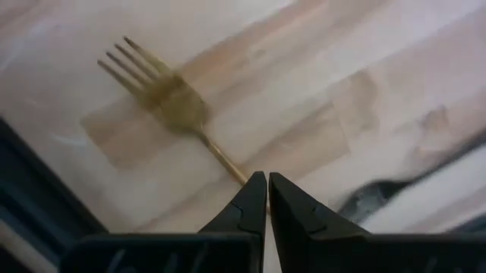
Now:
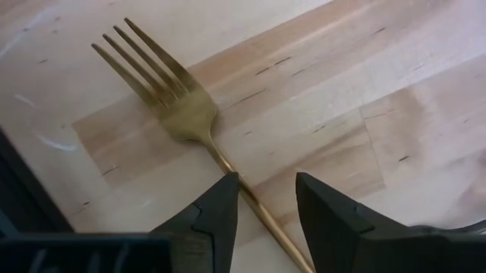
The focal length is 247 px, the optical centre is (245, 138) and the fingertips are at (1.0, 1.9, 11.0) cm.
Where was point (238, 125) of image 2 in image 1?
[223, 111]
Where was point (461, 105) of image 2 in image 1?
[405, 81]
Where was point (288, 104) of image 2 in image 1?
[265, 90]
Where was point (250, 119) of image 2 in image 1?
[233, 105]
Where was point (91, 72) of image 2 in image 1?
[91, 76]
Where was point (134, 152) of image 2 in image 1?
[136, 143]
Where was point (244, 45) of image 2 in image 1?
[224, 43]
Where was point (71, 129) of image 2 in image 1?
[79, 126]
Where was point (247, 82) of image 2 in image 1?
[229, 74]
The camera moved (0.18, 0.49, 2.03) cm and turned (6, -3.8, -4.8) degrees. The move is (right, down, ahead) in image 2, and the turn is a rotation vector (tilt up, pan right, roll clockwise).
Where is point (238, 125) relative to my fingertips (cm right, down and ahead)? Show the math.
Same point in image 1: (223, 111)
Lens distortion: small
Without the rotation = (223, 111) rotated by (-6, 3.8, 4.8) degrees = (241, 136)
Parallax in y = 136 − 125 = 11 px
Pixels from centre = 136 − 138 = -2 px
Depth = (focal length × move down − pixels from centre × move ahead) ÷ parallax = (247 × 0.49 − (-2) × 2.03) ÷ 11 = (121.03 − (-4.06)) ÷ 11 = 125.09 ÷ 11 = 11.4 cm
Right of the camera = (x − centre x) × depth ÷ focal length = (238 − 245) × 11.4 ÷ 247 = -0.3 cm
Down from the camera = (y − centre y) × depth ÷ focal length = (125 − 138) × 11.4 ÷ 247 = -0.6 cm
From the fingertips = (right, down, depth) − fingertips = (-0.3, -0.6, 11.4) − (1.0, 1.9, 11.0) = (-1.3, -2.5, 0.4) cm
Would the fingertips close on that exact spot? no
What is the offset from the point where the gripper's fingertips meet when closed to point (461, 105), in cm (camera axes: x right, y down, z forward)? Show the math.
Same point in image 1: (405, 81)
Lens distortion: small
Without the rotation = (405, 81) rotated by (-6, 3.8, 4.8) degrees = (430, 120)
Parallax in x = 430 − 461 = -31 px
Pixels from centre = 430 − 245 = 185 px
Depth = (focal length × move right − pixels from centre × move ahead) ÷ parallax = (247 × 0.18 − 185 × 2.03) ÷ (-31) = (44.46 − 375.55) ÷ (-31) = -331.09 ÷ (-31) = 10.7 cm
Right of the camera ≈ 9.5 cm
Down from the camera ≈ -1.5 cm
From the fingertips = (right, down, depth) − fingertips = (9.5, -1.5, 10.7) − (1.0, 1.9, 11.0) = (8.5, -3.4, -0.3) cm
Would the fingertips close on that exact spot? no
